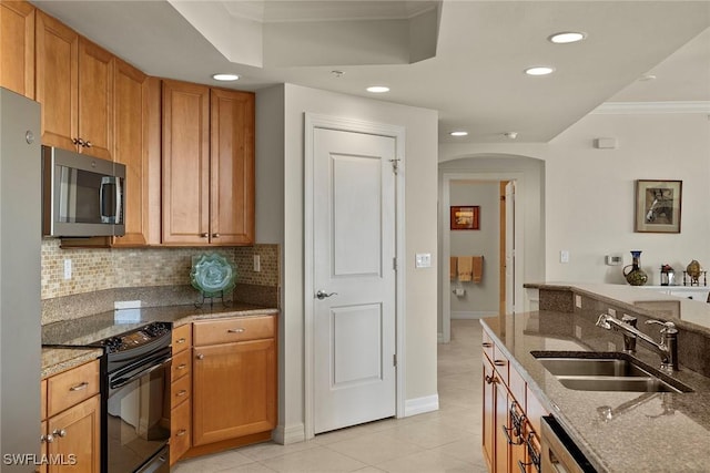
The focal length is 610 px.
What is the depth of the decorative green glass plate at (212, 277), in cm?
393.4
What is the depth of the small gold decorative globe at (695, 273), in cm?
595.7
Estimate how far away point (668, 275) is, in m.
6.00
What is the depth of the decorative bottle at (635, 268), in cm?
596.9
